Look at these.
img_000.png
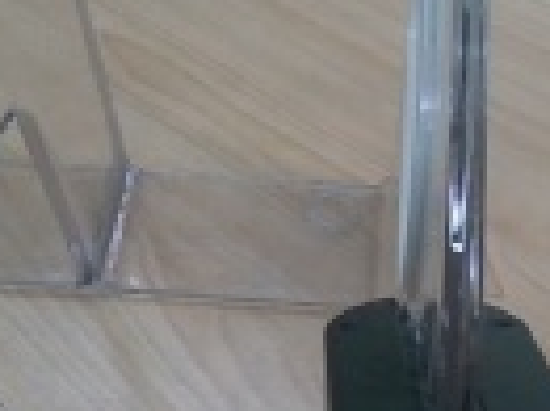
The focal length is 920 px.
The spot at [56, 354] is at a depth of 9.3 in.
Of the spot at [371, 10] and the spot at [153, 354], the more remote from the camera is the spot at [371, 10].
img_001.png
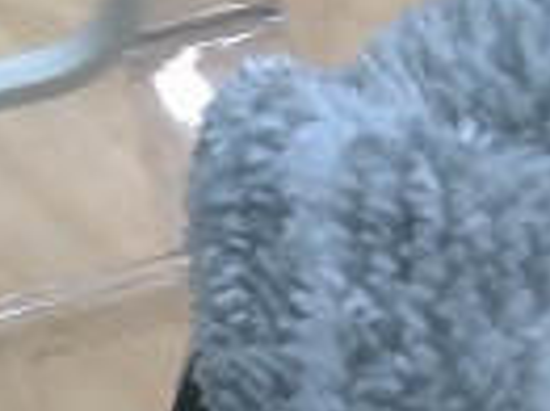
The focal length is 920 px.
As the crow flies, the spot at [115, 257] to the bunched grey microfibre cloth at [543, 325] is 7.5 in.
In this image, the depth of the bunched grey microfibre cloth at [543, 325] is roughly 2.7 in.
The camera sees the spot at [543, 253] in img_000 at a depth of 9.8 in.
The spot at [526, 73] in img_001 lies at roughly 2.9 in from the camera.
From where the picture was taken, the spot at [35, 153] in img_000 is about 10.9 in away.
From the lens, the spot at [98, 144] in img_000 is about 11.0 in away.
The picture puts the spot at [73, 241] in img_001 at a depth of 9.9 in.
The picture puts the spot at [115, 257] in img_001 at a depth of 9.8 in.
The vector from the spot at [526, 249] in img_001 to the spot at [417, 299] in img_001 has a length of 0.4 in.
